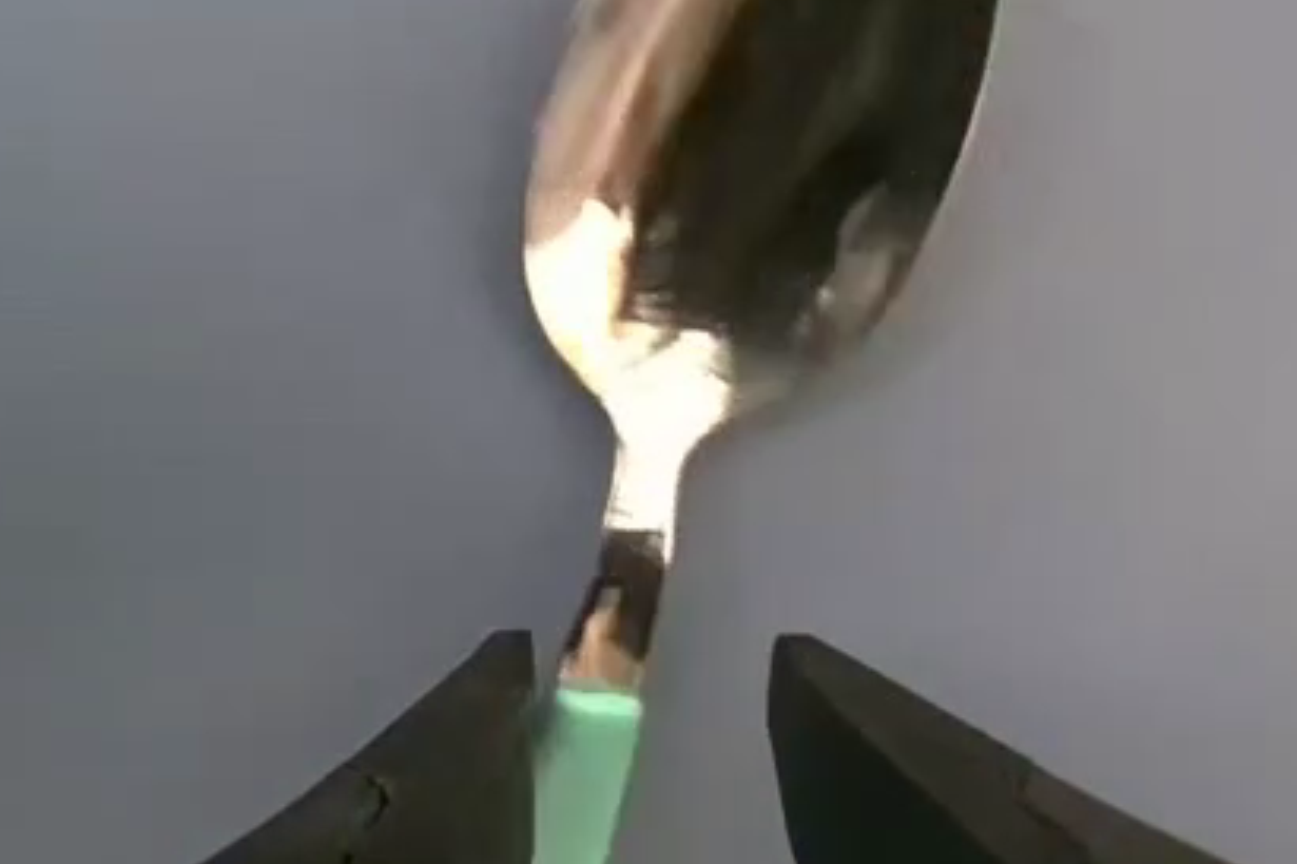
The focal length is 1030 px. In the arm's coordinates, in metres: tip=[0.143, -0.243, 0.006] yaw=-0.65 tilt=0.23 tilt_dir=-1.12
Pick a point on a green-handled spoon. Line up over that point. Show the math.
Green-handled spoon: pixel (757, 112)
Spot straight below the gripper: (633, 623)
Offset right in the image ≈ 0.011 m
Offset up in the image ≈ 0.056 m
Image right, in the arm's axes = (cos(yaw), sin(yaw)) = (cos(-0.65), sin(-0.65)) = (0.796, -0.605)
Image up, in the arm's axes = (-sin(yaw), cos(yaw)) = (0.605, 0.796)
Move = offset right · image right + offset up · image up = 0.011 · (0.796, -0.605) + 0.056 · (0.605, 0.796) = (0.043, 0.038) m
Goal = tip + move = (0.143, -0.243) + (0.043, 0.038) = (0.186, -0.205) m
Length of the move = √(0.043² + 0.038²) = 0.057 m
Lined up already (within 0.02 m)? 0.057 ≥ 0.02, so no
